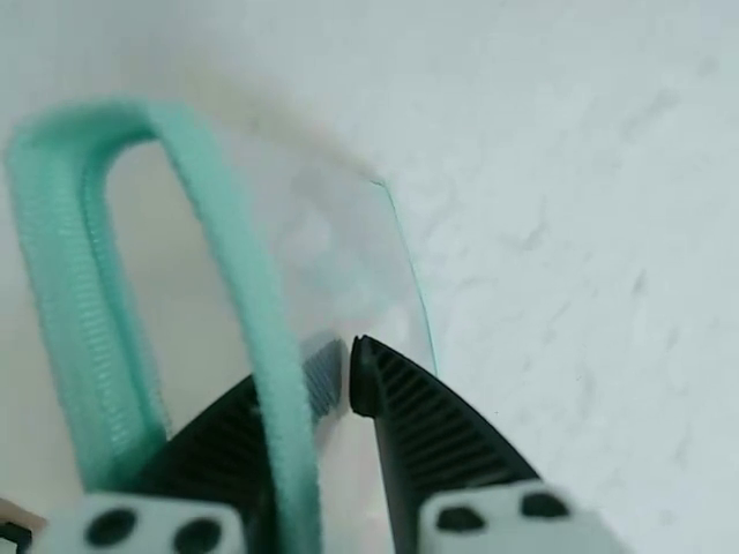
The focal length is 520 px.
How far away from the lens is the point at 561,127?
0.287 metres

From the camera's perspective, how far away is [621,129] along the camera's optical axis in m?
0.286

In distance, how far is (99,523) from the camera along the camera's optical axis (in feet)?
0.242

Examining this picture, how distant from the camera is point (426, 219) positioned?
289 mm

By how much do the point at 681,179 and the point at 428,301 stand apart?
0.152 meters

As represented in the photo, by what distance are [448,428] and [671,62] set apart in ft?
0.910

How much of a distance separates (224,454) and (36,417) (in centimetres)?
26.1

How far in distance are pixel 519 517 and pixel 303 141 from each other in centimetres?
24.3

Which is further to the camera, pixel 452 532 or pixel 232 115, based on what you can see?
pixel 232 115

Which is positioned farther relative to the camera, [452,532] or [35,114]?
[35,114]

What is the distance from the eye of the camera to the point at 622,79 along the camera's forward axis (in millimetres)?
286

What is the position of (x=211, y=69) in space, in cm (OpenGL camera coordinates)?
(-8.3, 10.9, -28.9)

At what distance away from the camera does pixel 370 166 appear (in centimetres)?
28.9

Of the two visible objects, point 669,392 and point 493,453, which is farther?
point 669,392

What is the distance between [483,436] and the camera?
100 mm

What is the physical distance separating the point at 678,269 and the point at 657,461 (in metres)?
0.106

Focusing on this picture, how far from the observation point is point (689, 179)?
28.6 centimetres

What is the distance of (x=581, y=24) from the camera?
28.6 cm

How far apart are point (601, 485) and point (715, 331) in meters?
0.105

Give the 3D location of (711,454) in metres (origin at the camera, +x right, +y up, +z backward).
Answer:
(0.193, -0.103, -0.290)

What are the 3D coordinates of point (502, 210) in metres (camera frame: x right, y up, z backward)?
(0.077, 0.032, -0.288)
